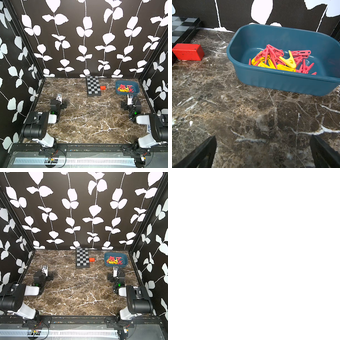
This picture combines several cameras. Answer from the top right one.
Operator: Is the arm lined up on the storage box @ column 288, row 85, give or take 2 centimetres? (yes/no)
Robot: No
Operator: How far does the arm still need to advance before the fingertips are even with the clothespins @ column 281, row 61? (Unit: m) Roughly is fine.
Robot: 0.20
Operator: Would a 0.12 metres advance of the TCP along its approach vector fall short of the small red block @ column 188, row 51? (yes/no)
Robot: Yes
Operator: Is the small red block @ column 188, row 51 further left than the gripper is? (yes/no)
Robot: Yes
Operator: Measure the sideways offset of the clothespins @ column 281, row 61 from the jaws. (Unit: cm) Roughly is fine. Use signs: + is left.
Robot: -5
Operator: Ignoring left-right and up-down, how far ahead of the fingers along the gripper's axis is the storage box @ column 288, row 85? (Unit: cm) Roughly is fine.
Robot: 11
